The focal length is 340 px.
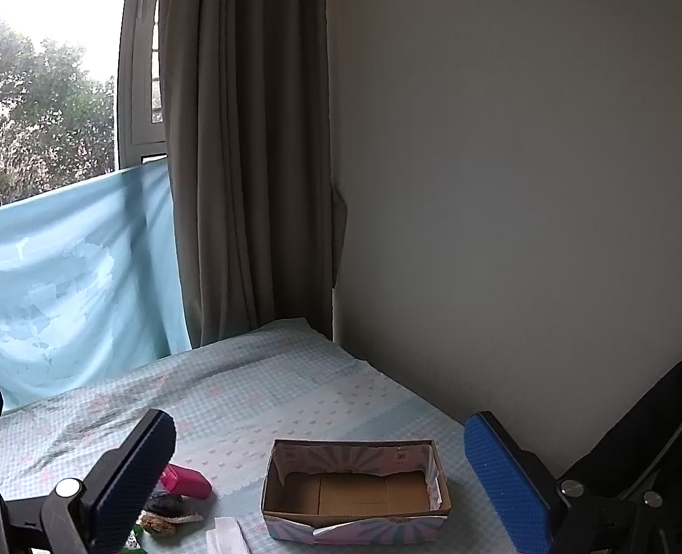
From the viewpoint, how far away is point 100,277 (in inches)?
38.48

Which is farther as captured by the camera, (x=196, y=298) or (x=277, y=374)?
(x=196, y=298)

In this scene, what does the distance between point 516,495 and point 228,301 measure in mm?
1123

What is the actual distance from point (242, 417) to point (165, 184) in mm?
817

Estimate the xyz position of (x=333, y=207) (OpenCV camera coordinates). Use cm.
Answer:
(-2.4, -24.9, 121.0)

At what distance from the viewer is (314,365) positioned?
3.310 feet

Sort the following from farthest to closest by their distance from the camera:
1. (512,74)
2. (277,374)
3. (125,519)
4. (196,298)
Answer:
(196,298), (277,374), (512,74), (125,519)

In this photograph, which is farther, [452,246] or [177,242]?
[177,242]

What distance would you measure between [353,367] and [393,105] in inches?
31.26

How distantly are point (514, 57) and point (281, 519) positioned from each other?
1042 millimetres

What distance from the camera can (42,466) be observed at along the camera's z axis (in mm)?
506

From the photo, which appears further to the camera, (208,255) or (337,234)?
(337,234)

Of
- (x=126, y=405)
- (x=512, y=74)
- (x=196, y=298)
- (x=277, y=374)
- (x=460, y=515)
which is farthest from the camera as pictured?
(x=196, y=298)

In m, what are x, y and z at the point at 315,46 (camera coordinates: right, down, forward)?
(-0.071, -0.825, 1.017)

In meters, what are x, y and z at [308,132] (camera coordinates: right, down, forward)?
(-0.106, -0.514, 1.138)

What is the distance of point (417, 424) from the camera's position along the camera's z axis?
784 mm

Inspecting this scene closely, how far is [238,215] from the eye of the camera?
1.065m

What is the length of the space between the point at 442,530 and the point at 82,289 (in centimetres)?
125.8

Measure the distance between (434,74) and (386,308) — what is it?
74.3 centimetres

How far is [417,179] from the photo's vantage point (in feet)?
3.024

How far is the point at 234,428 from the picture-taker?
29.53 inches

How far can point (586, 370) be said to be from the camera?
611mm

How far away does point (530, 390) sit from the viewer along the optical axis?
0.740 metres
